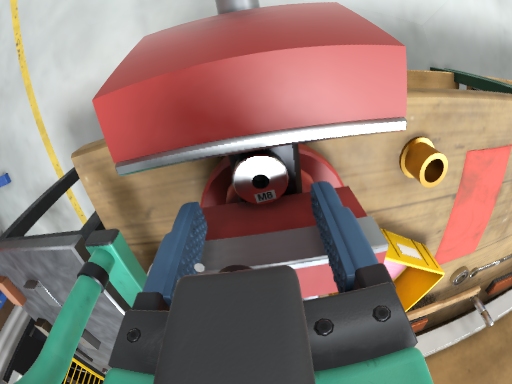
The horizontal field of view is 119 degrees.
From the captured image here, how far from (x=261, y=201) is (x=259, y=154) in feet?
0.11

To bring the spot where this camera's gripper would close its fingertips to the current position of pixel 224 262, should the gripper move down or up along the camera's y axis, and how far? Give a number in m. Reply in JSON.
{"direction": "down", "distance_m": 0.030}

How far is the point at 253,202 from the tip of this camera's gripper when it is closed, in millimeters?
45

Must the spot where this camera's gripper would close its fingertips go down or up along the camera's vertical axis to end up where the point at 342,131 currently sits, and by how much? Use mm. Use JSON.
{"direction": "up", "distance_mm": 29}

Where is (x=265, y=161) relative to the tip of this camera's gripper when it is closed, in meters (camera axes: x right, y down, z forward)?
(0.006, -0.027, 0.029)

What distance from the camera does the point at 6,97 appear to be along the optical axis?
0.93 meters

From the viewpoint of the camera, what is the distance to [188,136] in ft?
0.28

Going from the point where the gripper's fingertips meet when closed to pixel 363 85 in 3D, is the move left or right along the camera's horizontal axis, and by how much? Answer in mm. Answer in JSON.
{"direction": "right", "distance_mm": 38}

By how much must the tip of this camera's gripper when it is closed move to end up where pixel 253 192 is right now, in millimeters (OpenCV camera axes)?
(-2, -7, 41)

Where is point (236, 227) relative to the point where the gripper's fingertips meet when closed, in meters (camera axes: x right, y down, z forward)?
(-0.013, 0.016, 0.031)

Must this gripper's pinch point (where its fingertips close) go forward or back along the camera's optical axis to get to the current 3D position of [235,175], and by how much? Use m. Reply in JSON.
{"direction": "forward", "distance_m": 0.034}

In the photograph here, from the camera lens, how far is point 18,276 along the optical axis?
1.333 ft

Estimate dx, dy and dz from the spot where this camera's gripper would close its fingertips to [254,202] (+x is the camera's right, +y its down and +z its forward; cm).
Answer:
(-0.1, 0.0, 4.5)

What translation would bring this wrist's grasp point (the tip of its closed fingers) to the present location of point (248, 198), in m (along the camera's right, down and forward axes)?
(-0.005, -0.003, 0.043)

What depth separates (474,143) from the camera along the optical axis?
0.818 feet

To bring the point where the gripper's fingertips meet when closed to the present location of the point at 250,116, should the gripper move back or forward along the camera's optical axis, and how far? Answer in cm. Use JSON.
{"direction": "back", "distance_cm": 4.5}

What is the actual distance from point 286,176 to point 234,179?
35 millimetres

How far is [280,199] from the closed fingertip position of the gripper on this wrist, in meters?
0.05

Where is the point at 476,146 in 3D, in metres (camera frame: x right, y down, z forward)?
(0.319, -0.066, 0.251)

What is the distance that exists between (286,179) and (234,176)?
3.5 cm
